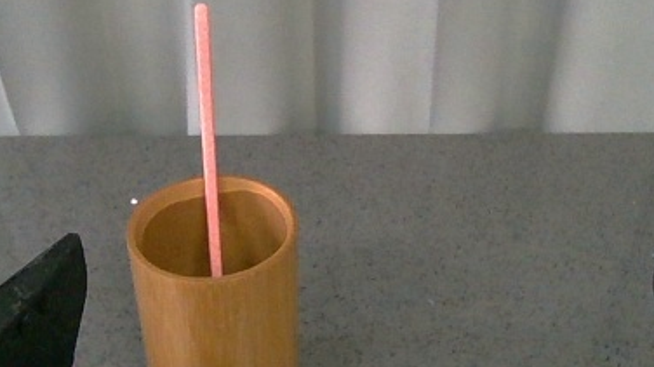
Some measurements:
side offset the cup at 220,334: 1.8 inches left
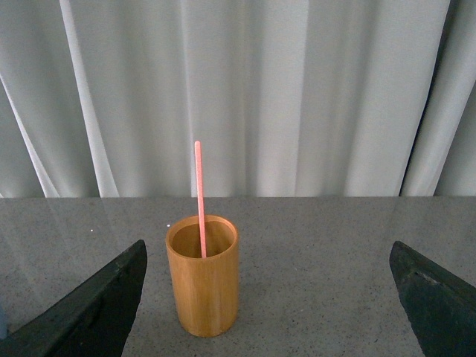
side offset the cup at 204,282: 1.8 inches left
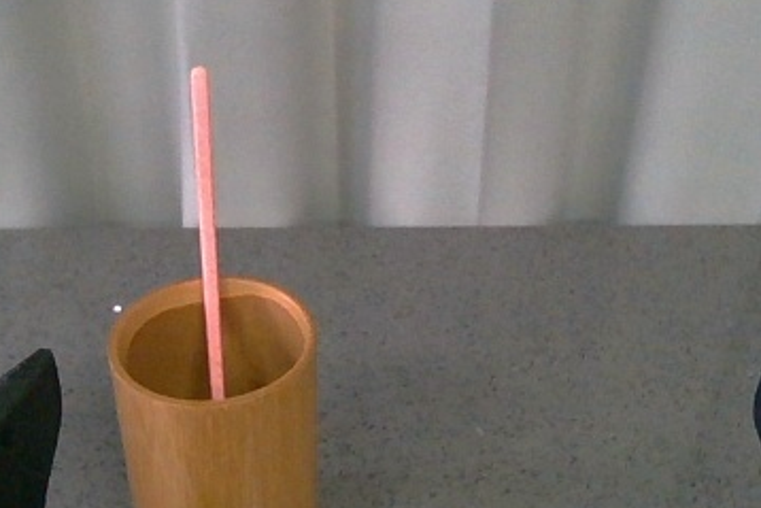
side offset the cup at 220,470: 1.9 inches left
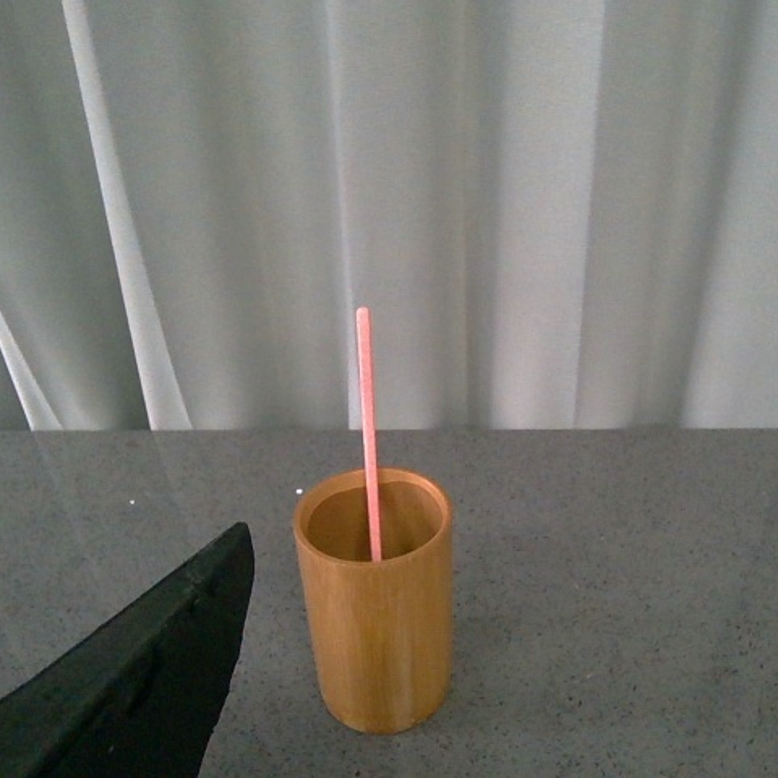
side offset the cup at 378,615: 1.8 inches left
